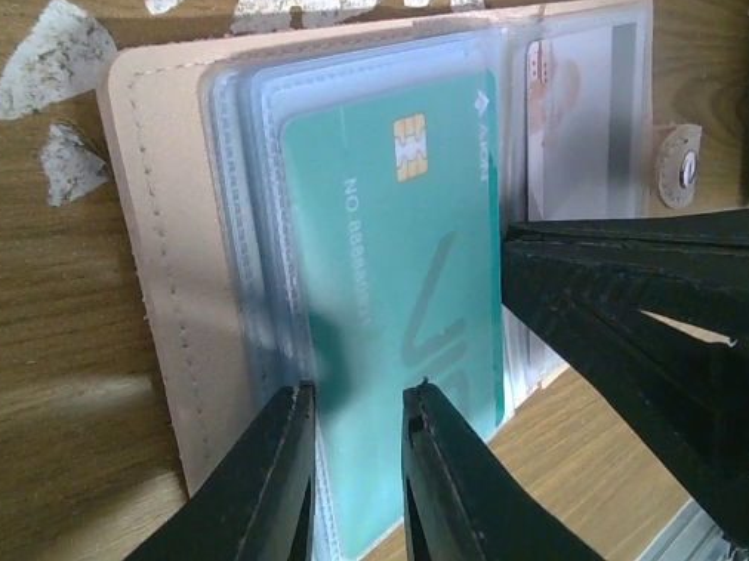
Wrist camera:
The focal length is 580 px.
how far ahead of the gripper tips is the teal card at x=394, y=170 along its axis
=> 22mm
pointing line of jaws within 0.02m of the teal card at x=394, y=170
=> nope
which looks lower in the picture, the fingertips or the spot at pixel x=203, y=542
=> the spot at pixel x=203, y=542
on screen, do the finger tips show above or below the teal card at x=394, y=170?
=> below
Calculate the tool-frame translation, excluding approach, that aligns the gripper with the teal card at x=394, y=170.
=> 6mm to the right; 35mm up
